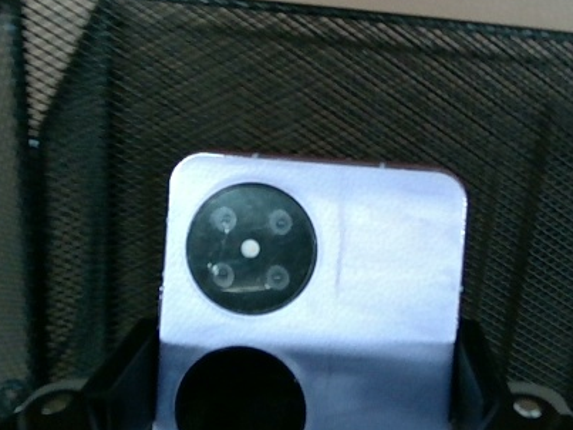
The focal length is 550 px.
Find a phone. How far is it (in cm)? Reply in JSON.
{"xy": [312, 274], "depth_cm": 13.2}
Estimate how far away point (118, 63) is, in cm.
22.7
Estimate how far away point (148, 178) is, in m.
0.239
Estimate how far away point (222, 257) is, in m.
0.130
